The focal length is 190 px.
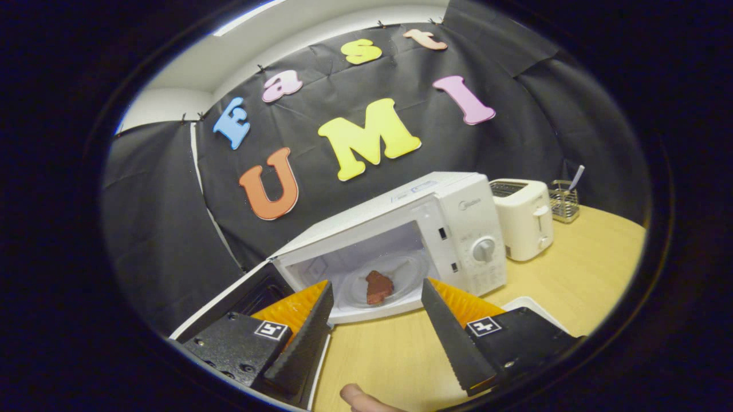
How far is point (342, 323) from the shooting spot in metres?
0.348

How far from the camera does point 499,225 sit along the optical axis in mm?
233

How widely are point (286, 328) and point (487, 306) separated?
0.395ft

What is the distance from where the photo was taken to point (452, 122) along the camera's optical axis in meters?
0.608

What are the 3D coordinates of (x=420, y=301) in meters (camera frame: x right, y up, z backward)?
(0.102, -0.207, -0.316)

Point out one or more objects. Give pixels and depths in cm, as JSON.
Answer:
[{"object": "food", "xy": [378, 286], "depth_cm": 40.3}, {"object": "microwave oven", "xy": [458, 229], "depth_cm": 24.1}]

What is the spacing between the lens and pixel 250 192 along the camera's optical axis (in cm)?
70.9

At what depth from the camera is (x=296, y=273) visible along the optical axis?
33.4 cm

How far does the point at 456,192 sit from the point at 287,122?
32.46 inches

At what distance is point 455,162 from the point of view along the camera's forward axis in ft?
2.101

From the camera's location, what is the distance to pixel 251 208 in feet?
2.335

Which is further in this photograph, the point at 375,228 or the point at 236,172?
the point at 236,172

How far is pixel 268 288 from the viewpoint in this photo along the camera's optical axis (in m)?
0.261

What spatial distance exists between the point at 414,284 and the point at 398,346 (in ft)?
0.539

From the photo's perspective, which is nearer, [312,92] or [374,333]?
[374,333]

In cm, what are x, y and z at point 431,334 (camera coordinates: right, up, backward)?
(11.3, -25.5, -24.5)

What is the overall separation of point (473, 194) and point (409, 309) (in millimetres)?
280
